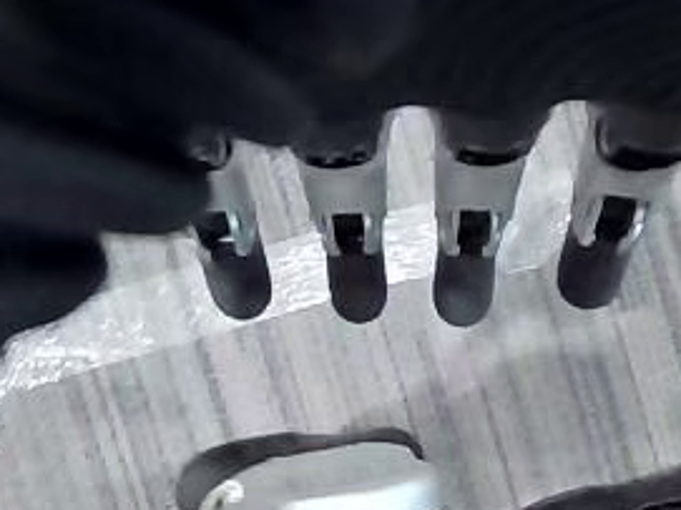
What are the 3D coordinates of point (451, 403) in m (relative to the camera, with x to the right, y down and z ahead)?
(0.086, 0.116, 0.607)

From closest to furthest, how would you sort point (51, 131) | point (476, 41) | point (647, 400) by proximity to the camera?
point (51, 131), point (476, 41), point (647, 400)

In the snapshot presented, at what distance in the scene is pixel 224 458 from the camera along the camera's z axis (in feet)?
1.916

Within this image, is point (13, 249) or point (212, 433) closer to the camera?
point (13, 249)

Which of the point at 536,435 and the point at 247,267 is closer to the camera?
the point at 247,267

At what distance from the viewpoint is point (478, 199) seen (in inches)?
8.30

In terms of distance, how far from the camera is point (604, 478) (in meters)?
0.597

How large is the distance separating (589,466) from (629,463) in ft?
0.101

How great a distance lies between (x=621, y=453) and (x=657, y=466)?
29 mm

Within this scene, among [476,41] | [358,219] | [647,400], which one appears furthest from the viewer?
[647,400]

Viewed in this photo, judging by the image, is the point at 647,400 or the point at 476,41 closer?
the point at 476,41

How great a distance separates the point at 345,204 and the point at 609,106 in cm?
7.4

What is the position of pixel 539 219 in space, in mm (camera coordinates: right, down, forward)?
(150, -26, 603)

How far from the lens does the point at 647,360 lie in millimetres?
595

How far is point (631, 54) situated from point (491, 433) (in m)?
0.534

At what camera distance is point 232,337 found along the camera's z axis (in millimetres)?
622

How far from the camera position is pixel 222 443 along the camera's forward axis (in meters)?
0.623

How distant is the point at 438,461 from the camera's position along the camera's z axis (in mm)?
606

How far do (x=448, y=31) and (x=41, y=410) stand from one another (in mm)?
622

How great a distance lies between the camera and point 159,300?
0.627 m

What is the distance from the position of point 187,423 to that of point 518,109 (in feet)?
1.823

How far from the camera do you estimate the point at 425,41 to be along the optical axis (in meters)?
0.090

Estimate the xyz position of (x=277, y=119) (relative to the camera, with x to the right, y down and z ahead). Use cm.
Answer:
(-0.6, -1.4, 8.5)
